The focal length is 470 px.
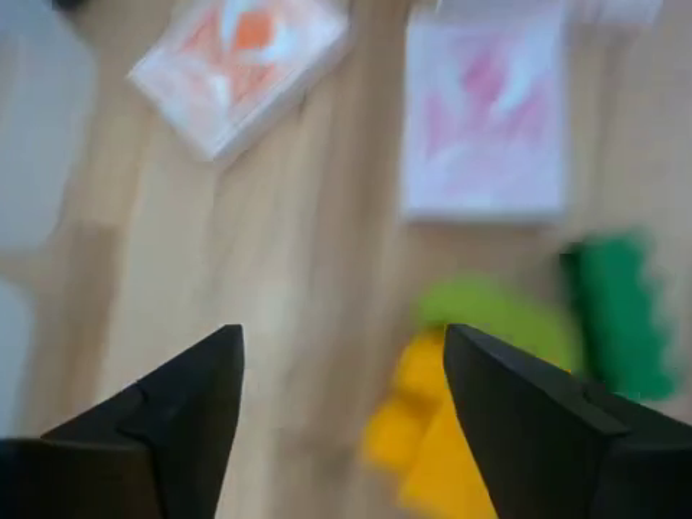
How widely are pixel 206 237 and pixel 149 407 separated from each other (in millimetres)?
174

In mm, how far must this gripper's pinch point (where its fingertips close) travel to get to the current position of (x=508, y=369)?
38

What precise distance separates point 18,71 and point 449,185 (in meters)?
0.246

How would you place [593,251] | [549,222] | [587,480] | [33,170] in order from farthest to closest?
[33,170] > [549,222] > [593,251] > [587,480]

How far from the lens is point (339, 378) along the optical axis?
21.6 cm

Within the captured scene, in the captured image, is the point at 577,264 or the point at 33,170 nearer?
the point at 577,264

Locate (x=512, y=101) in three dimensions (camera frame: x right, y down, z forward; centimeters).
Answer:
(7.2, -6.8, 20.8)

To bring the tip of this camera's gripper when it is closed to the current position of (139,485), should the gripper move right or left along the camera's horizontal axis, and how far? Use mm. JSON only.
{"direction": "left", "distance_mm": 25}

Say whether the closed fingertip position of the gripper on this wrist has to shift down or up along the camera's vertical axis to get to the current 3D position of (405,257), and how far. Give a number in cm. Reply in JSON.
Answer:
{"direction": "up", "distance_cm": 2.1}

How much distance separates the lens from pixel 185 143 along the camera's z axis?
9.35 inches

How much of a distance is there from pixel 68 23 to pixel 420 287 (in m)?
0.245

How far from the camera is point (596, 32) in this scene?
213 mm

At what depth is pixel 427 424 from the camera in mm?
182

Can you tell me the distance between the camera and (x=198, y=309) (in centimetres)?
22.5

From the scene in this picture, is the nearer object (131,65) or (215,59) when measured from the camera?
(215,59)

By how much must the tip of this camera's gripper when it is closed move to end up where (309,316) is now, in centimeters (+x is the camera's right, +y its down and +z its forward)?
(-1.9, 0.7, 11.1)

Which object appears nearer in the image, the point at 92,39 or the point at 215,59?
the point at 215,59

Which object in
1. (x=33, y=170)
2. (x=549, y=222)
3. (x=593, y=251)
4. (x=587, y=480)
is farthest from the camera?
(x=33, y=170)

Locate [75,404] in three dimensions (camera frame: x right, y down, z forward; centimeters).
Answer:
(-13.6, 7.3, 22.3)

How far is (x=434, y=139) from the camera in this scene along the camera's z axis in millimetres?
208

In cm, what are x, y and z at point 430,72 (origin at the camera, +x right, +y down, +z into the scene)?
(3.7, -8.4, 21.3)

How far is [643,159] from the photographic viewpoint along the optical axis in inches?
8.63

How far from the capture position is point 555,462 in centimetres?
7.0

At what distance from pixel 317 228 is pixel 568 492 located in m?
0.172

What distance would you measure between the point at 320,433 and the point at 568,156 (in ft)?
0.558

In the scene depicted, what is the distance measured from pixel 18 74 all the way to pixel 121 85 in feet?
0.212

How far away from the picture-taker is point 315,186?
0.229 m
